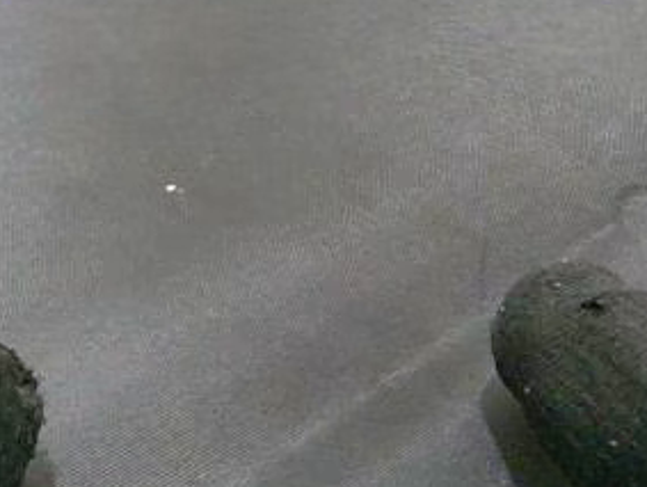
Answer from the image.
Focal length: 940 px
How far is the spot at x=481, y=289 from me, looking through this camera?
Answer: Roughly 14.0 centimeters
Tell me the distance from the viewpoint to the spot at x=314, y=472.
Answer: Roughly 11.3 centimeters
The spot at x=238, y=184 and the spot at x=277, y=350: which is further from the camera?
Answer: The spot at x=238, y=184
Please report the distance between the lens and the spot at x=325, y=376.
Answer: Roughly 12.4 centimeters
